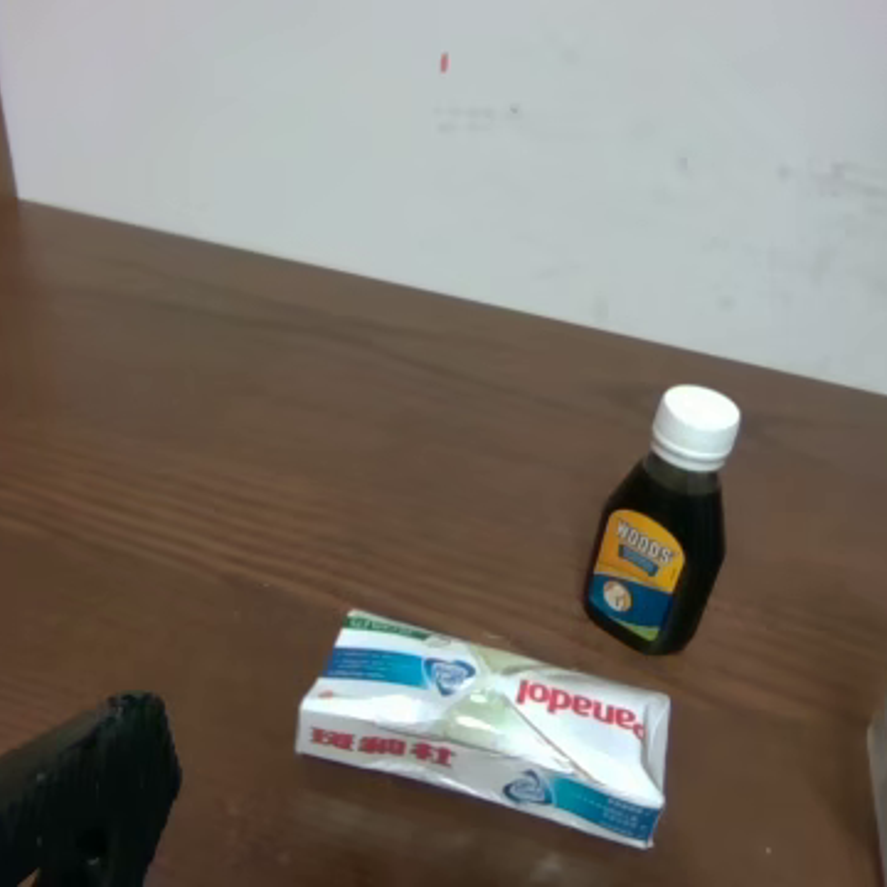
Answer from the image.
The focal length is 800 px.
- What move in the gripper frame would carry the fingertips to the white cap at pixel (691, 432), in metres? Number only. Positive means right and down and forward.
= 0.06, 0.05, 0.19
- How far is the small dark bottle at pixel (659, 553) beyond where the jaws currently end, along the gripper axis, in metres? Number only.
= 0.19
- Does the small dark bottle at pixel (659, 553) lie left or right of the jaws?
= right
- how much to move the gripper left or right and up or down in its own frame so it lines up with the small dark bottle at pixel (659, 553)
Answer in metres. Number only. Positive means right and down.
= 0.05, 0.10
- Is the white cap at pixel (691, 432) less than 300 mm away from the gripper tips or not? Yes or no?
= yes
